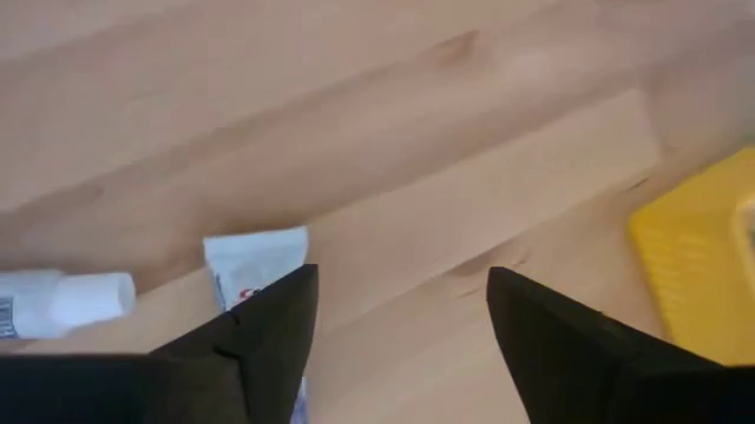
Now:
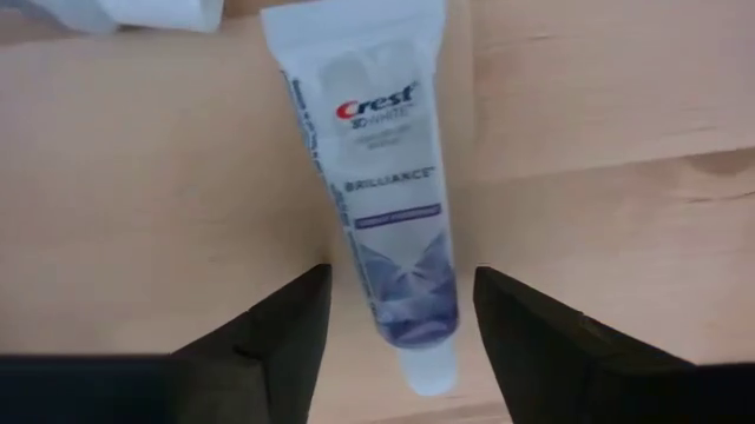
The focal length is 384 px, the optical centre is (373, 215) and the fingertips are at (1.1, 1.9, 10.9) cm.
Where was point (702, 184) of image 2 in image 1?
[465, 283]
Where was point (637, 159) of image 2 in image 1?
[421, 281]
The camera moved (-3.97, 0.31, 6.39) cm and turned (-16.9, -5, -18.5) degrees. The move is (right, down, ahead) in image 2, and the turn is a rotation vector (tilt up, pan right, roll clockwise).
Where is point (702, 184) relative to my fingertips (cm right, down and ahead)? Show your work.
In image 1: (465, 283)
Lens distortion: small
Corrected for the turn = (465, 283) rotated by (16.9, 5, 18.5) degrees = (490, 202)
Shift in x = 490 - 702 = -212 px
Pixels from centre = 490 - 373 = 117 px
Depth = (focal length * move right - pixels from centre * move ahead) / shift = (384 * (-3.97) - 117 * 6.39) / (-212) = (-1524.48 - 747.63) / (-212) = -2272.11 / (-212) = 10.7 cm
Right of the camera = (x - centre x) * depth / focal length = (702 - 373) * 10.7 / 384 = 9.2 cm
Down from the camera = (y - centre y) * depth / focal length = (184 - 215) * 10.7 / 384 = -0.9 cm
Offset = (right, down, depth) - fingertips = (9.2, -0.9, 10.7) - (1.1, 1.9, 10.9) = (8.1, -2.8, -0.2) cm
Would closing now pinch that exact spot? no
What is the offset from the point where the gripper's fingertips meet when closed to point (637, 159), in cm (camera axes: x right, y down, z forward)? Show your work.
In image 1: (421, 281)
Lens distortion: small
Corrected for the turn = (421, 281) rotated by (16.9, 5, 18.5) degrees = (449, 186)
Shift in x = 449 - 637 = -188 px
Pixels from centre = 449 - 373 = 76 px
Depth = (focal length * move right - pixels from centre * move ahead) / shift = (384 * (-3.97) - 76 * 6.39) / (-188) = (-1524.48 - 485.64) / (-188) = -2010.12 / (-188) = 10.7 cm
Right of the camera = (x - centre x) * depth / focal length = (637 - 373) * 10.7 / 384 = 7.4 cm
Down from the camera = (y - centre y) * depth / focal length = (159 - 215) * 10.7 / 384 = -1.6 cm
Offset = (right, down, depth) - fingertips = (7.4, -1.6, 10.7) - (1.1, 1.9, 10.9) = (6.3, -3.5, -0.2) cm
Would closing now pinch that exact spot? no
